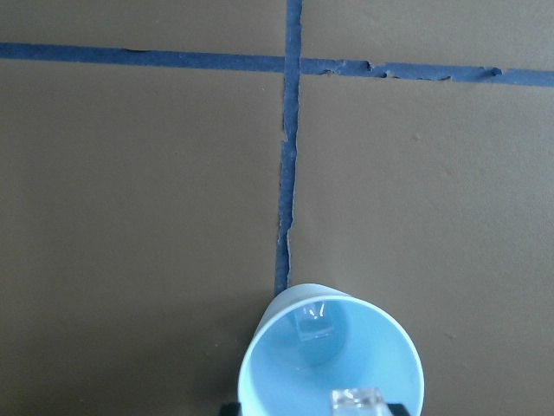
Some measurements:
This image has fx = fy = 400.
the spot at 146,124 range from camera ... 24 centimeters
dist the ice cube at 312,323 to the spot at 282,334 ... 2 centimeters
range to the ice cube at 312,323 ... 24 centimeters
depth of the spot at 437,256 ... 25 centimeters
